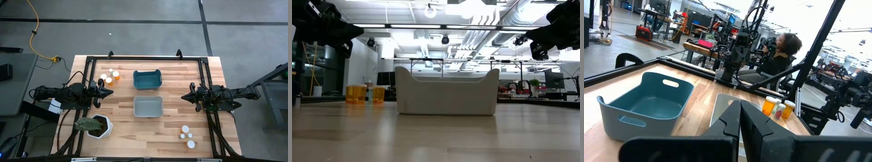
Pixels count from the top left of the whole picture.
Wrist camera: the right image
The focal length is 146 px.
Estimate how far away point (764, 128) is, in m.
0.065
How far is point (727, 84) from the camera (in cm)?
76.4
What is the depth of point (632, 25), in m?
5.217
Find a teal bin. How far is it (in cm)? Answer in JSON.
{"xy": [647, 111], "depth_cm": 38.0}
